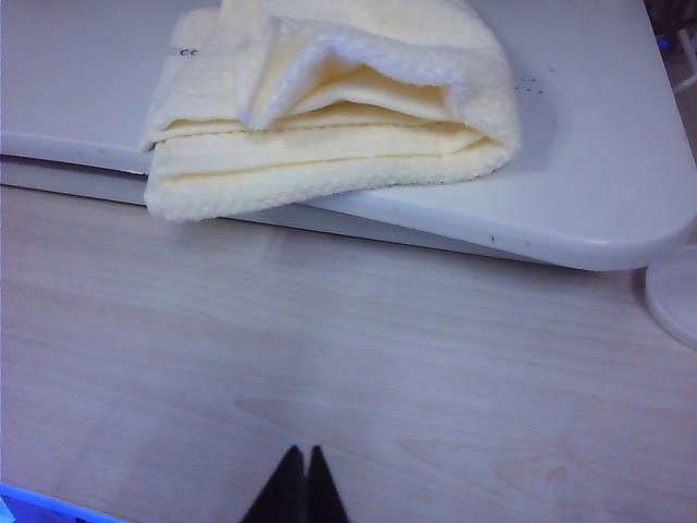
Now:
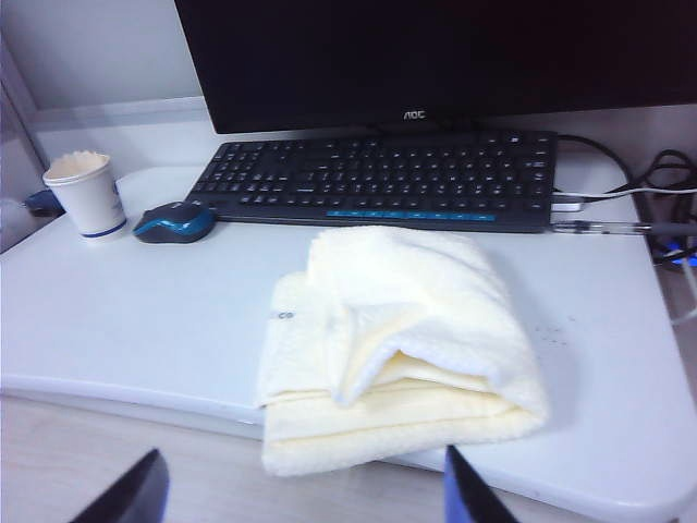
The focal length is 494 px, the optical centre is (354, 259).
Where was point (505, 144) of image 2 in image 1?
out of view
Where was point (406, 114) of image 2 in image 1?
out of view
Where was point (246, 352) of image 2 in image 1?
[137, 98]
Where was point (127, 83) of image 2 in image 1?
out of view
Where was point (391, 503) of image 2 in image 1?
[315, 275]
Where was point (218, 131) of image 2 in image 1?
out of view
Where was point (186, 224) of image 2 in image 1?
out of view
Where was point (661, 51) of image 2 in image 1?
out of view
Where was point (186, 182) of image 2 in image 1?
out of view
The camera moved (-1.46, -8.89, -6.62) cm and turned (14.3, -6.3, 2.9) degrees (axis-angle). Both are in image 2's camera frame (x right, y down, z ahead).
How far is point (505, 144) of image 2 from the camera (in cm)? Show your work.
Same point in image 1: out of view, so can't triangulate
Depth ~ 54.3 cm
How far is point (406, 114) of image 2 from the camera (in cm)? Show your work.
Same point in image 1: out of view, so can't triangulate
Depth ~ 56.0 cm
